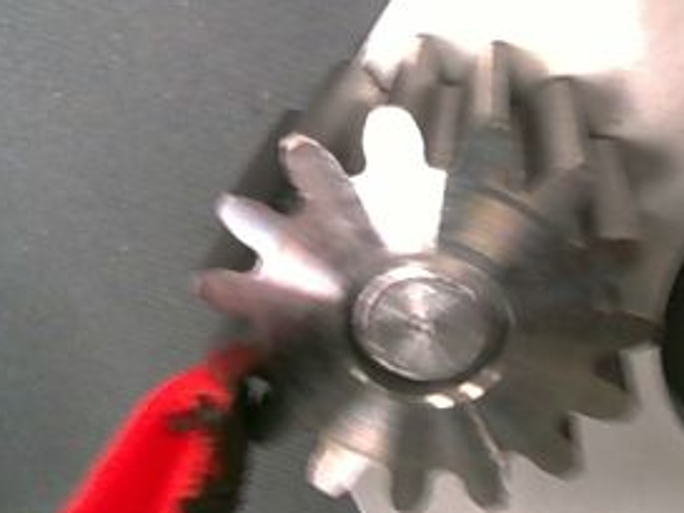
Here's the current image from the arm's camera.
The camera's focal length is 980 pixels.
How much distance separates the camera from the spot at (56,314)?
Close to 0.139m.
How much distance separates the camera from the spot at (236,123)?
Close to 0.122m.
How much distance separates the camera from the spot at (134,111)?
Close to 0.124m.
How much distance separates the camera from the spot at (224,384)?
Close to 0.089m.
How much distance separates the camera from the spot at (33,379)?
Close to 0.145m.
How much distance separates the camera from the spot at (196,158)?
Close to 0.125m.
